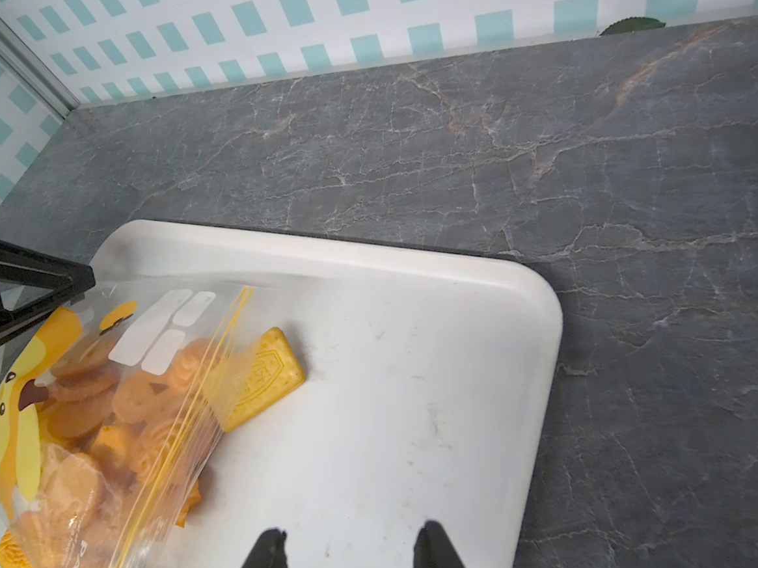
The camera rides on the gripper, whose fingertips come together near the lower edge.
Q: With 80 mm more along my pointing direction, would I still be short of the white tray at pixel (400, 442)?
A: yes
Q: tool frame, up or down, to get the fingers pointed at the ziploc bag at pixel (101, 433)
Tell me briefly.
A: You'd move down.
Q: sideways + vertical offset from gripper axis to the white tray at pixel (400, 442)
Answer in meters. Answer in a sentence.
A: It's 0.027 m to the right and 0.064 m down in the gripper's frame.
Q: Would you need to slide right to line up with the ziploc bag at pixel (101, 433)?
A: no
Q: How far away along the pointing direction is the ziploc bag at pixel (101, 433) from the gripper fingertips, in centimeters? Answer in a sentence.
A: In the gripper's forward direction, the gap from the tips to the ziploc bag at pixel (101, 433) measures 12.3 cm.
